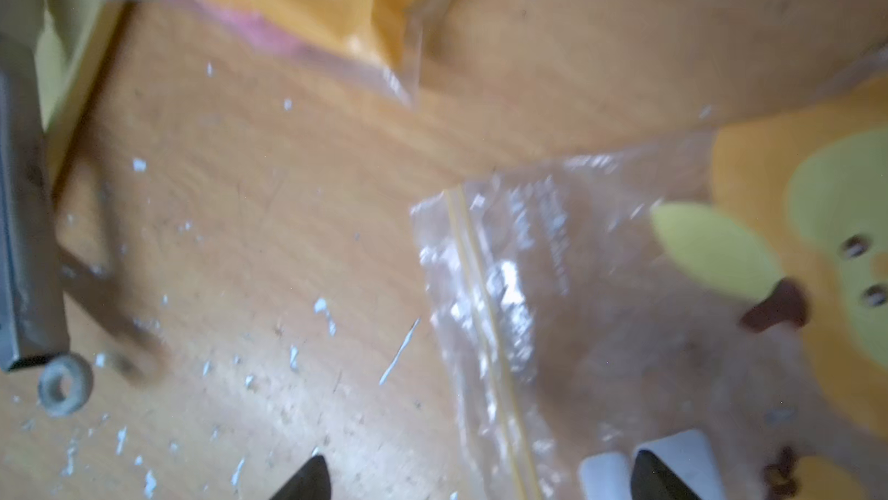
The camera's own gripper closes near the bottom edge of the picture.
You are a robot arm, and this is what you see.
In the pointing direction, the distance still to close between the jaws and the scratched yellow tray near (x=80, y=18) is 157mm.
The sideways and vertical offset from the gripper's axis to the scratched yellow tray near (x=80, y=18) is 204mm left and 108mm up.
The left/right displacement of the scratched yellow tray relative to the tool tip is 204mm left.
